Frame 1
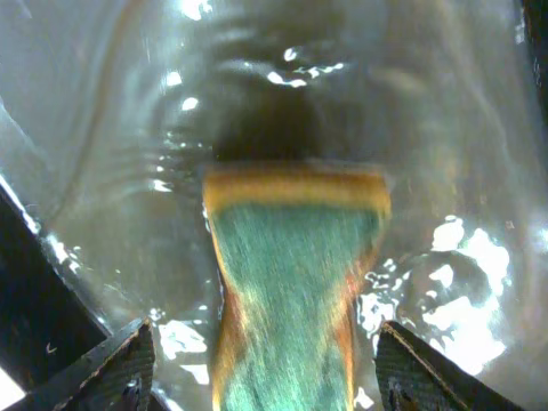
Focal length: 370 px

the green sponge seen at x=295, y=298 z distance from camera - 12.2 centimeters.
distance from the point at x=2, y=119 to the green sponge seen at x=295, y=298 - 11.0 centimeters.
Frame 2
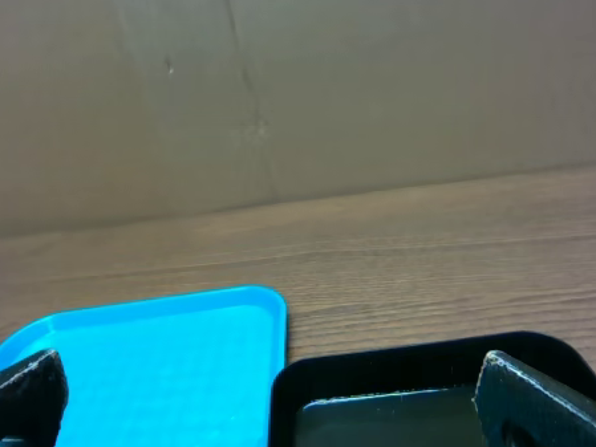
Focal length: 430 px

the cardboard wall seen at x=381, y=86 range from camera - 56.3 centimeters.
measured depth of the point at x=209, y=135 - 62.3 centimeters.
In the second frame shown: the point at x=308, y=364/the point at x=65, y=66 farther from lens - The point at x=65, y=66.
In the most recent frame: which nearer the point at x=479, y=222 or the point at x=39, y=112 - The point at x=479, y=222.
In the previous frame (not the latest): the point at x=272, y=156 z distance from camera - 12.3 centimeters.
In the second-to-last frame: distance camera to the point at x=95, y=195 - 12.5 centimeters.
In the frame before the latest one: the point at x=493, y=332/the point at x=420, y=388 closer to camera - The point at x=420, y=388.
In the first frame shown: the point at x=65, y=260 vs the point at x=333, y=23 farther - The point at x=65, y=260.
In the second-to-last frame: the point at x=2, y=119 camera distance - 11.5 centimeters.
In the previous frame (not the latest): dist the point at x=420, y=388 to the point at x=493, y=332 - 10.0 centimeters.
